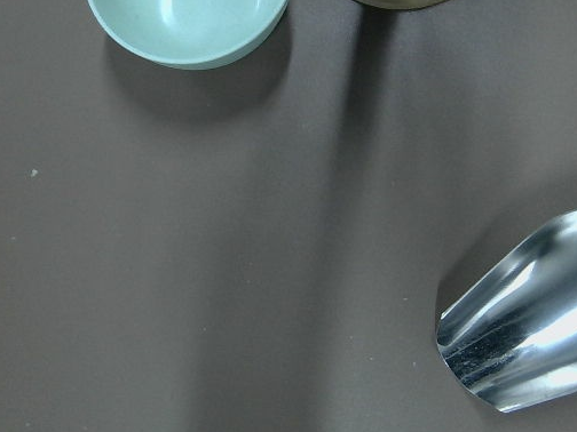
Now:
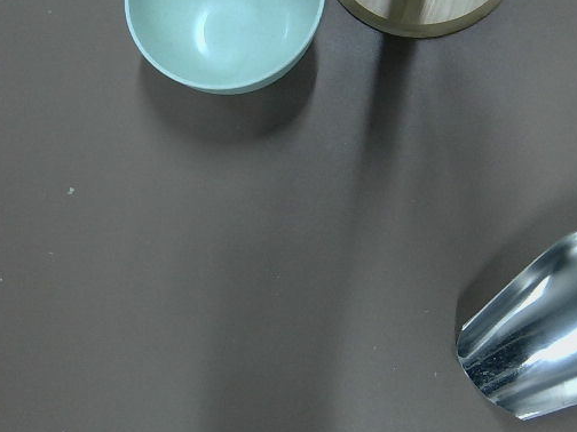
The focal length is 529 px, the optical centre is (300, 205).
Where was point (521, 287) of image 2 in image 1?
[504, 272]
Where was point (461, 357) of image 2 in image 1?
[441, 346]
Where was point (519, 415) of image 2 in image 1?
[500, 407]
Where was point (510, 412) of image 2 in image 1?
[490, 404]
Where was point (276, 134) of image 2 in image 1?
[249, 112]
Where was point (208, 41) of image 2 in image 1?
[177, 13]
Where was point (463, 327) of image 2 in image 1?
[442, 315]
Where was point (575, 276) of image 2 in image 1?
[561, 261]
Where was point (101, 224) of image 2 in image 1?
[65, 208]
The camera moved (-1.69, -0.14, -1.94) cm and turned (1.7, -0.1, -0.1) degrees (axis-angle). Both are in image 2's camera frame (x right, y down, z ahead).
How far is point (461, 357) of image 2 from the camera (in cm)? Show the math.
Match in image 1: (441, 346)
Lens distortion: small
With the camera's turn undone = (441, 346) rotated by (-1.7, 0.1, 0.1) degrees = (443, 363)
Shift in x = 443 - 461 = -18 px
Pixels from centre = 443 - 300 = 143 px
Depth = (focal length · move right - pixels from centre · move ahead) / shift = (529 · (-1.69) - 143 · (-1.94)) / (-18) = (-894.01 - (-277.42)) / (-18) = -616.59 / (-18) = 34.3 cm
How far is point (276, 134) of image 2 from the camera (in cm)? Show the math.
Match in image 1: (249, 112)
Lens distortion: small
With the camera's turn undone = (249, 112) rotated by (-1.7, 0.1, 0.1) degrees = (250, 128)
Shift in x = 250 - 276 = -26 px
Pixels from centre = 250 - 300 = -50 px
Depth = (focal length · move right - pixels from centre · move ahead) / shift = (529 · (-1.69) - (-50) · (-1.94)) / (-26) = (-894.01 - 97) / (-26) = -991.01 / (-26) = 38.1 cm
